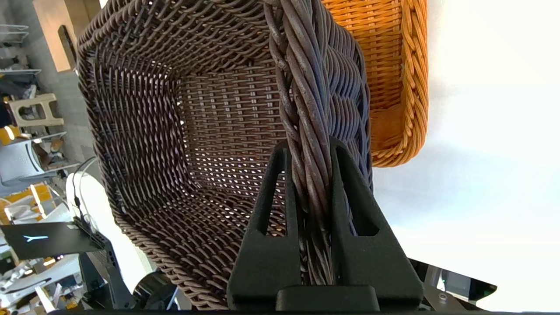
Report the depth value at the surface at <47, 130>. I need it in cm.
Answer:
About 380.9 centimetres
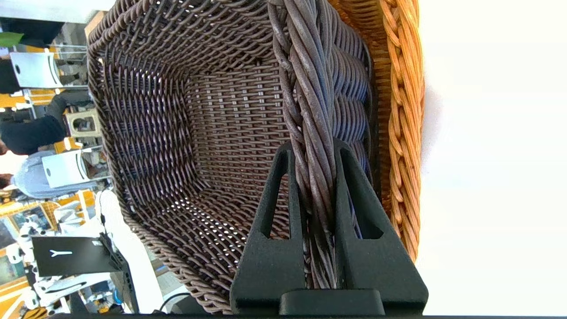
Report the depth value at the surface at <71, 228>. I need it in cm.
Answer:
About 435.8 centimetres
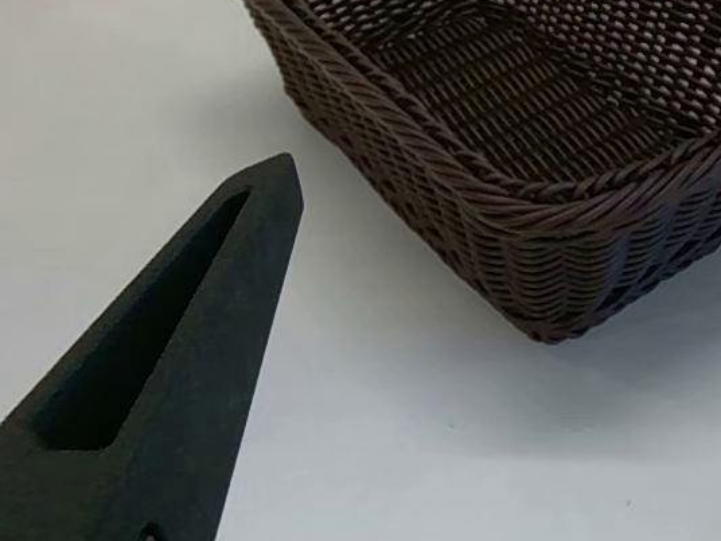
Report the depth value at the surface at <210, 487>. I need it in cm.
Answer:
About 9.7 centimetres
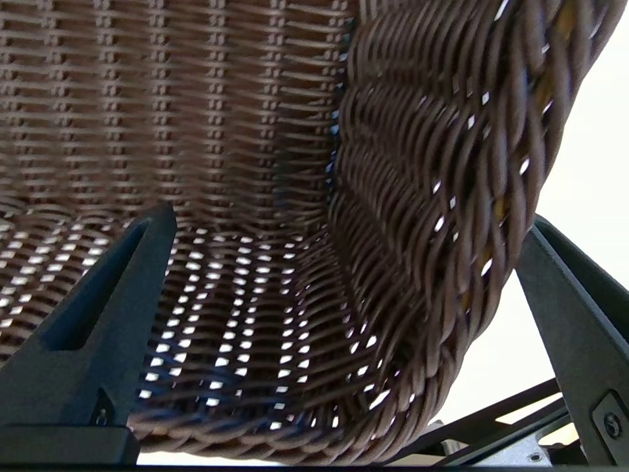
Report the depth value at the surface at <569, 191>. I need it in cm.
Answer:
About 21.0 centimetres
